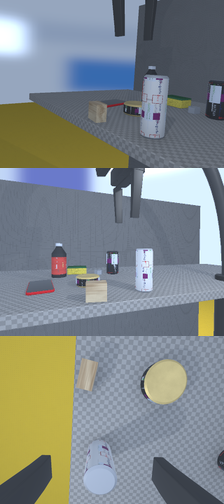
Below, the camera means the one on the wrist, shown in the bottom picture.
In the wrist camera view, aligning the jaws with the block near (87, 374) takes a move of 0.028m to the left and 0.101m up.
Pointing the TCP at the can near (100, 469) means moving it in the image down.
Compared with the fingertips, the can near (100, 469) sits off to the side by 0.003m to the left.
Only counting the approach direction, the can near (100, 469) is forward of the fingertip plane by 0.083m.
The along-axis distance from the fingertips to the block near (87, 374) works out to 0.166m.
